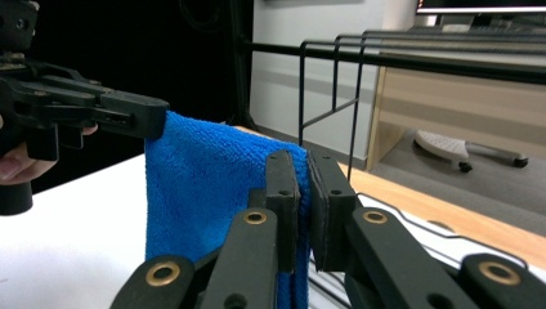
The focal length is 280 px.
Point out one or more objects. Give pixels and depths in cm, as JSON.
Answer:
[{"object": "cloth", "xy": [205, 187], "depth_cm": 15.6}]

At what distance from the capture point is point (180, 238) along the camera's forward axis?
171 millimetres

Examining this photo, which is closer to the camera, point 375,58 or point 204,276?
point 204,276

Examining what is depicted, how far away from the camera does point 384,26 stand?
128.3cm

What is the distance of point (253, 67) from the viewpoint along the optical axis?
1899 millimetres

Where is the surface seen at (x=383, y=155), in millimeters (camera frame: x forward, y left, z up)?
(1757, -695, -6)

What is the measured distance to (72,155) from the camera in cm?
128.3

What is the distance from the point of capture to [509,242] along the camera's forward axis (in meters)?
0.390

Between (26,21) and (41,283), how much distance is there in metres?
0.308

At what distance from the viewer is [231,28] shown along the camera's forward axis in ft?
4.847

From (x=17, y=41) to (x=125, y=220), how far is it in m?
0.306

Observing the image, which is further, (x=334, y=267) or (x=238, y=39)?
(x=238, y=39)

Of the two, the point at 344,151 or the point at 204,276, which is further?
the point at 344,151

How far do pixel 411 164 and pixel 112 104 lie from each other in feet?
5.857

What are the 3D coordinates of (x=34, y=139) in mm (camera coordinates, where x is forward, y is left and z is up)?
(177, 152, 9)

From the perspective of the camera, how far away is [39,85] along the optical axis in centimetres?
17.8

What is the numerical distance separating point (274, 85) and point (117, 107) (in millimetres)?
1717

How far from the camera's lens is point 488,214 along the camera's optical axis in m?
1.279
